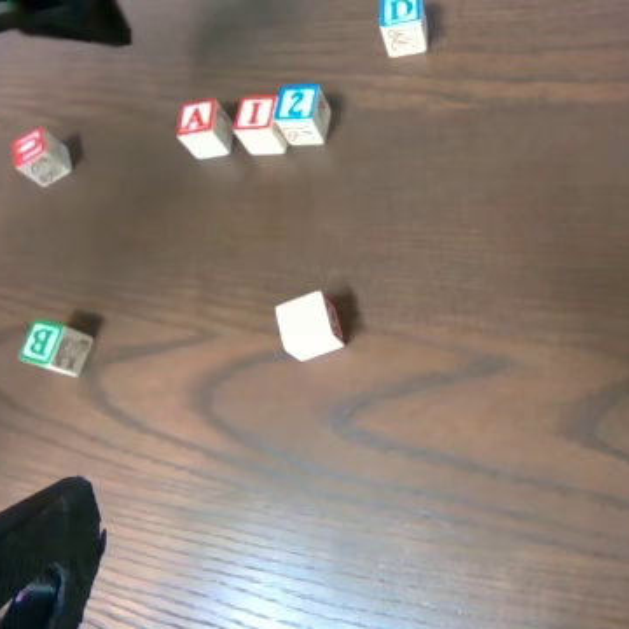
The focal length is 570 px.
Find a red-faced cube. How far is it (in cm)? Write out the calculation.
Location: (39, 154)
Endpoints: (26, 178), (55, 138)
Span in pixels = √((55 - 26)² + (178 - 138)²) = 49 px
Actual span ≈ 4.0 cm
Depth = focal length × actual span / span in pixels = 570 × 4.0 / 49 = 46.5 cm
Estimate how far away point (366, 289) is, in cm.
37.0
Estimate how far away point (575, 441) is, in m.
0.307
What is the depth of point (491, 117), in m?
0.388
